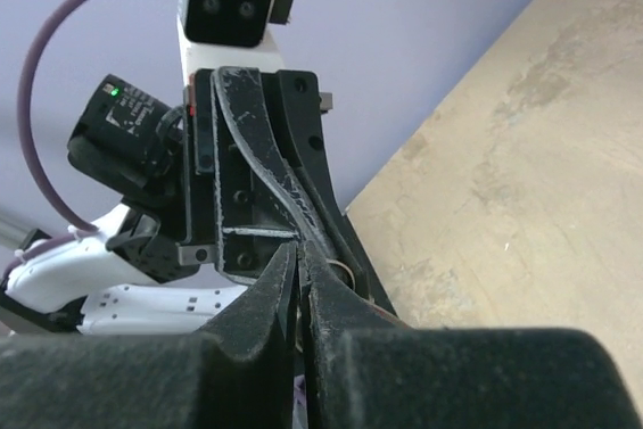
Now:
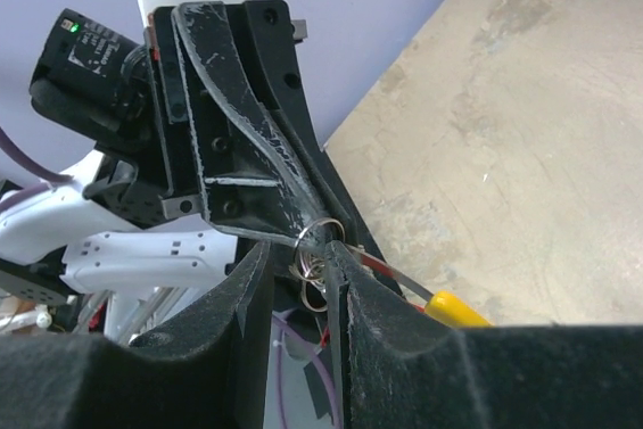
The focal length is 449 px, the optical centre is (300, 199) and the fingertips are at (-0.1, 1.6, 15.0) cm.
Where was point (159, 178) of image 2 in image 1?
[179, 233]
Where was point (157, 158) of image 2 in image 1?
[179, 213]
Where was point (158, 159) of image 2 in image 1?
[180, 212]
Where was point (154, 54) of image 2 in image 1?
[190, 109]
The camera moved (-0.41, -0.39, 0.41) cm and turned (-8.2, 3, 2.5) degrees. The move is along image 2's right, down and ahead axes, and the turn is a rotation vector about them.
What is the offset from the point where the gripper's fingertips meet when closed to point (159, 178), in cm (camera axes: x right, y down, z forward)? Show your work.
Same point in image 1: (179, 233)
Lens distortion: small
Corrected for the turn = (179, 233) rotated by (8.2, -3, -2.5) degrees = (154, 175)
Parallax in x = 154 − 159 = -5 px, too small to triangulate
Depth by eye ≈ 30.8 cm
Right of the camera = (x − centre x) × depth ÷ focal length = (159 − 300) × 30.8 ÷ 449 = -9.7 cm
Down from the camera = (y − centre y) × depth ÷ focal length = (178 − 199) × 30.8 ÷ 449 = -1.4 cm
From the fingertips = (right, down, depth) − fingertips = (-9.7, -1.4, 30.8) − (-0.1, 1.6, 15.0) = (-9.6, -3.0, 15.8) cm
Between the fingers? no
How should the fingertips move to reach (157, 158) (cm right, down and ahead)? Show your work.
Same point in image 1: (179, 213)
Lens distortion: small
Corrected for the turn = (179, 213) rotated by (8.2, -3, -2.5) degrees = (152, 154)
Parallax in x = 152 − 157 = -5 px, too small to triangulate
Depth by eye ≈ 30.9 cm
Right of the camera = (x − centre x) × depth ÷ focal length = (157 − 300) × 30.9 ÷ 449 = -9.8 cm
Down from the camera = (y − centre y) × depth ÷ focal length = (158 − 199) × 30.9 ÷ 449 = -2.8 cm
From the fingertips = (right, down, depth) − fingertips = (-9.8, -2.8, 30.9) − (-0.1, 1.6, 15.0) = (-9.7, -4.4, 15.9) cm
Between the fingers? no
